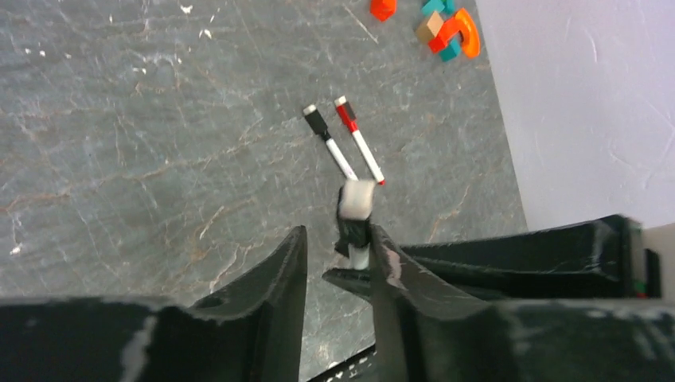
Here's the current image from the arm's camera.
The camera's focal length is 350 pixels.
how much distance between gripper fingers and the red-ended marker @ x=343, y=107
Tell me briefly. The red-ended marker @ x=343, y=107 lies roughly 266 mm from the fingertips.
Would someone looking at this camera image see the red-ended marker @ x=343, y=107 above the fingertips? Yes.
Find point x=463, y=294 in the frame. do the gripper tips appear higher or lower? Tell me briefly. In the frame, the gripper tips appear higher than point x=463, y=294.
